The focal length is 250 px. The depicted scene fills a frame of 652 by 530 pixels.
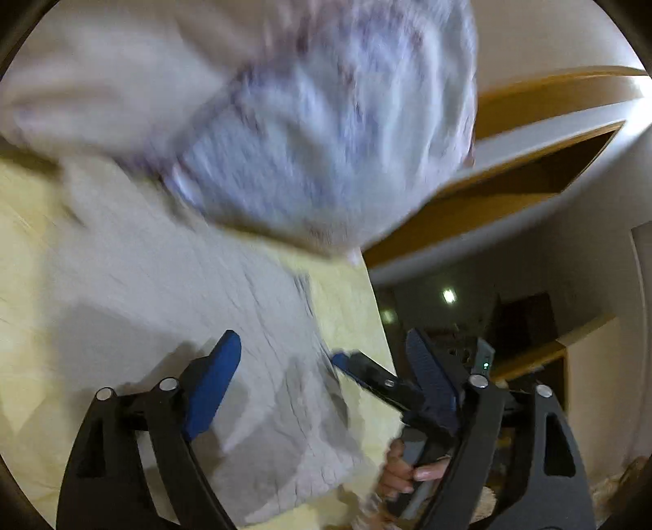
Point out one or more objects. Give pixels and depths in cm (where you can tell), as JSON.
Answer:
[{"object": "floral pillow", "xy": [326, 134], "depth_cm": 19.2}, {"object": "wooden headboard", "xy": [509, 162]}]

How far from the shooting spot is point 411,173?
11.92 inches

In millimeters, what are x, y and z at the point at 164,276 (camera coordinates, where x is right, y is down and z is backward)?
(-124, 7, -165)

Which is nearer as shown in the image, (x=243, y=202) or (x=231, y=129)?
(x=231, y=129)

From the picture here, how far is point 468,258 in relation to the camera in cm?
232.6

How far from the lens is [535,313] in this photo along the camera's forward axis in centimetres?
187.7

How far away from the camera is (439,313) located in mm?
2505

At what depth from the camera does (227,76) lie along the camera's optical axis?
5.61 inches

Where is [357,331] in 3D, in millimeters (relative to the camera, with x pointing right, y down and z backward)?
(65, 126, -483)

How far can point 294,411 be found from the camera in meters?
0.24

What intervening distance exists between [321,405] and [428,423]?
0.556 feet

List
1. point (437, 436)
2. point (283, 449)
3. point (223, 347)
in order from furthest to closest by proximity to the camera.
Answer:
1. point (283, 449)
2. point (437, 436)
3. point (223, 347)

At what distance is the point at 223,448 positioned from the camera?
0.480 ft

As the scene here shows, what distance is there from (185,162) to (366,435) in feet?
1.49

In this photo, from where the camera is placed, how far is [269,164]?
196mm

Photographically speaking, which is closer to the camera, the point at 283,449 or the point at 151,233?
the point at 151,233

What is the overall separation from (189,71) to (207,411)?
0.636ft

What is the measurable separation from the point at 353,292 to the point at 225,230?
0.35 metres
